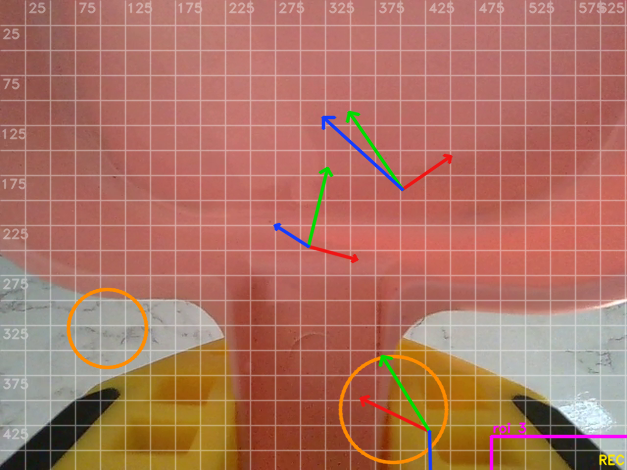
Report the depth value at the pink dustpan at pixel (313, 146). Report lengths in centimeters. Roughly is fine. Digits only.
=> 9
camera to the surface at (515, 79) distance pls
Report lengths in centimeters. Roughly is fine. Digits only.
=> 8
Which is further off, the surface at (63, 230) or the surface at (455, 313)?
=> surface at (455, 313)
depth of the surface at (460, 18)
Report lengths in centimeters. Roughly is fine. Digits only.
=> 8
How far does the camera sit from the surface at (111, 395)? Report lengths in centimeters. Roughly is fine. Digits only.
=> 6
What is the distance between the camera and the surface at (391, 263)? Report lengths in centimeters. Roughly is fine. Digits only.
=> 7
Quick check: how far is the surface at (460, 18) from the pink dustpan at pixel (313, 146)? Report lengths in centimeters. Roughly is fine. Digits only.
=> 4
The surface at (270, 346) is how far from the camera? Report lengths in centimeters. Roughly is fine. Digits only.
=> 6
